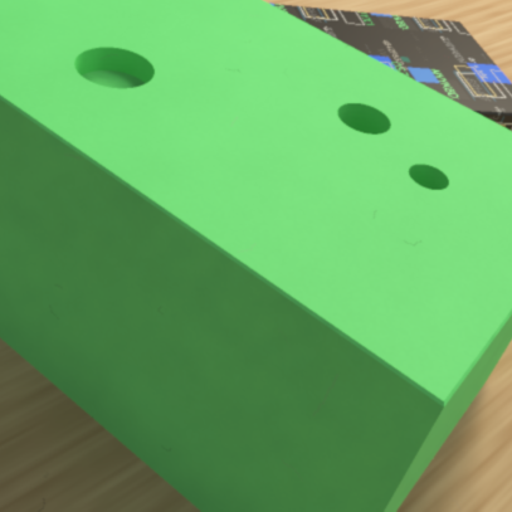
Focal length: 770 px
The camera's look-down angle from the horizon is 42 degrees.
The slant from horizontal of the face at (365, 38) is 0 degrees.
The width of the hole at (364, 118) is 1.3 centimetres.
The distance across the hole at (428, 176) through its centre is 0.9 centimetres.
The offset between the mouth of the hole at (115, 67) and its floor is 0.6 centimetres.
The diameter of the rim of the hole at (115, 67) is 1.8 centimetres.
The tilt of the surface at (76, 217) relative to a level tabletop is 90 degrees.
